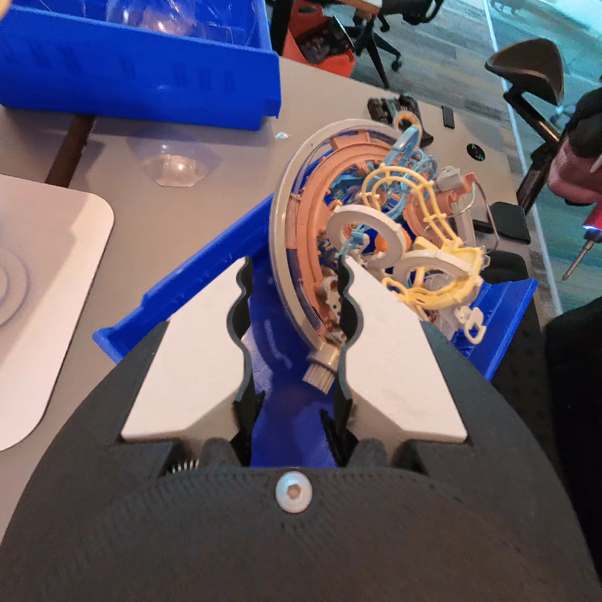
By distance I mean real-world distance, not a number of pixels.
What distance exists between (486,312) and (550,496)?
25.9 cm

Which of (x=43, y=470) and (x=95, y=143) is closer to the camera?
(x=43, y=470)

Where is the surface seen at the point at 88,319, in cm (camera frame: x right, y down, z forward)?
(-18.5, 1.5, 25.3)

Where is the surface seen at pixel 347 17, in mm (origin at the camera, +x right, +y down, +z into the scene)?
(324, -1971, 1952)

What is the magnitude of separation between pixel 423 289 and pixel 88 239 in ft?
0.958

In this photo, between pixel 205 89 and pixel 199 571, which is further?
pixel 205 89

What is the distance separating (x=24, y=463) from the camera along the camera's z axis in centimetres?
21.6

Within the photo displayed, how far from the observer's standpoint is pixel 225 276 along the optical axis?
114mm

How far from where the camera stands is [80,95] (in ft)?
0.933

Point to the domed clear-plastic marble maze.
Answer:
(374, 227)

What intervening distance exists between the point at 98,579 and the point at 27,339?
0.272m

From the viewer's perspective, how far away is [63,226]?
10.44 inches

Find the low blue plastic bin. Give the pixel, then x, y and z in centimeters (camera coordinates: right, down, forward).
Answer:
(189, 276), at (-7.6, -1.7, 19.7)

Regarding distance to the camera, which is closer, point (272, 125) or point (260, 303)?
point (260, 303)

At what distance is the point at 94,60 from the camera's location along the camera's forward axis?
252 millimetres

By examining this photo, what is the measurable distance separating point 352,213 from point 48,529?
0.166 meters

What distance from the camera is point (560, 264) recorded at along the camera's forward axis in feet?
6.230

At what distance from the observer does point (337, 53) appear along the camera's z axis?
1.617 m

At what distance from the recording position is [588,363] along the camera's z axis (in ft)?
0.992
